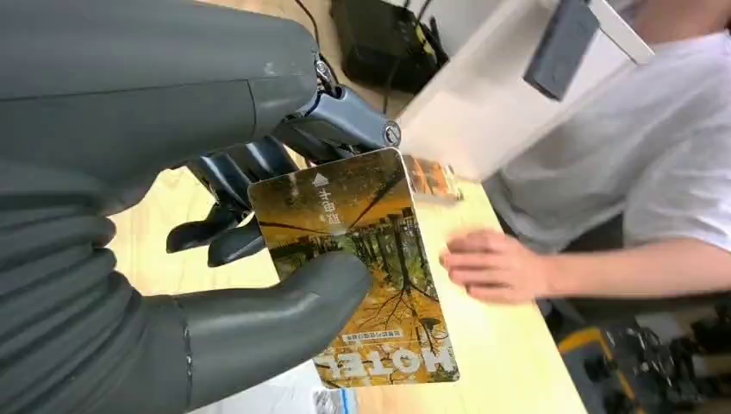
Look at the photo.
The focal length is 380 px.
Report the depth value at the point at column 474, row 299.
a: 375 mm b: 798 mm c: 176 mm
a: 375 mm
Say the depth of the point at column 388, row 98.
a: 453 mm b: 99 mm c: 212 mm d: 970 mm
a: 453 mm
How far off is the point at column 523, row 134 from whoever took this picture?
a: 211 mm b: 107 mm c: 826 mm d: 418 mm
d: 418 mm
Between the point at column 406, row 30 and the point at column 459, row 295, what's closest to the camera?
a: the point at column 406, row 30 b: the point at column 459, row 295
b: the point at column 459, row 295
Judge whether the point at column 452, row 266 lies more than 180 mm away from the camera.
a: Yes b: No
a: Yes
